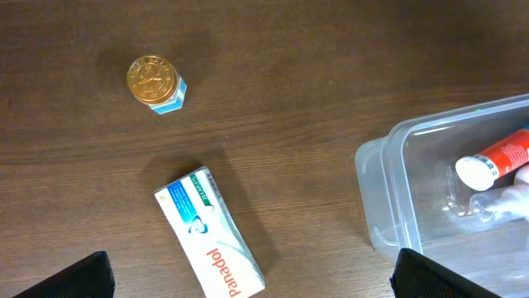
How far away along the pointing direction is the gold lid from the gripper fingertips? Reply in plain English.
The fingertips would draw even with the gold lid after a forward move of 17.2 cm.
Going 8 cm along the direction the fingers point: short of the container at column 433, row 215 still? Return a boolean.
true
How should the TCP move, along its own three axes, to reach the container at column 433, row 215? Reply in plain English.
In the gripper's own frame, the offset from the fingertips to the container at column 433, row 215 is 18.0 cm right, 10.4 cm down and 16.9 cm forward.
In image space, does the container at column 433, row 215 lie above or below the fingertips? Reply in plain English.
The container at column 433, row 215 appears above the fingertips in the camera image.
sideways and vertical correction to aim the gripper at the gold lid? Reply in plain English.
For a straight-on approach to the gold lid, shift the end effector 8.4 cm left and 3.2 cm up.
